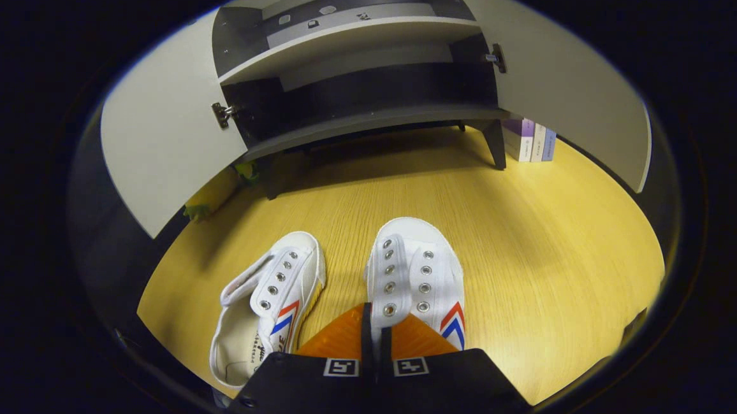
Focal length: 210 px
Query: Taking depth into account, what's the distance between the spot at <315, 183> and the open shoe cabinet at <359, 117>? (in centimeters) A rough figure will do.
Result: about 18cm
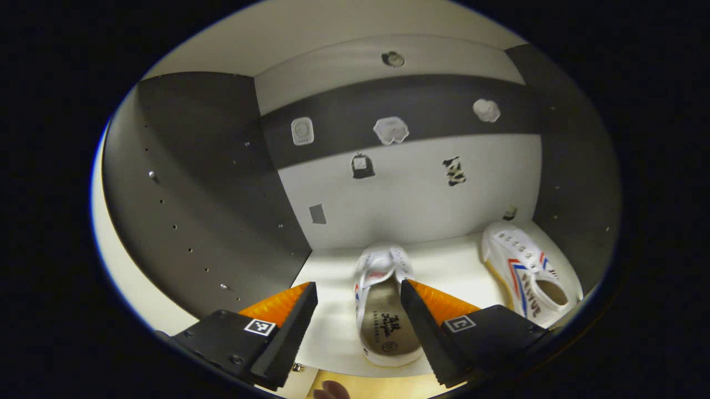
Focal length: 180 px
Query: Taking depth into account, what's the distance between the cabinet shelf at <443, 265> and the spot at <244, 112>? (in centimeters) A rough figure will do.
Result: about 41cm
